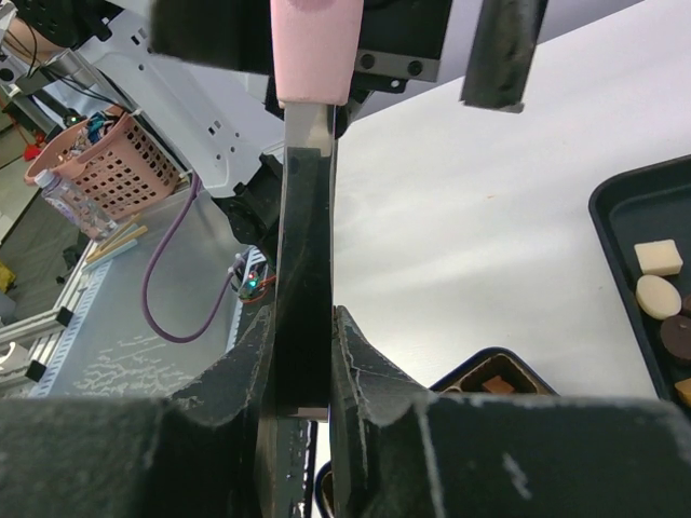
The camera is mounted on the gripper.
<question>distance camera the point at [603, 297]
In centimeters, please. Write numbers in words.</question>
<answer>forty-one centimetres</answer>
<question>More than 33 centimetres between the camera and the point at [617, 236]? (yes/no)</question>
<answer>yes</answer>
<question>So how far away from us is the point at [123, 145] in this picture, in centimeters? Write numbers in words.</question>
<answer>eighty-two centimetres</answer>
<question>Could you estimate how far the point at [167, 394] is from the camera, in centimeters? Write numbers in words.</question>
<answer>fifty-six centimetres</answer>
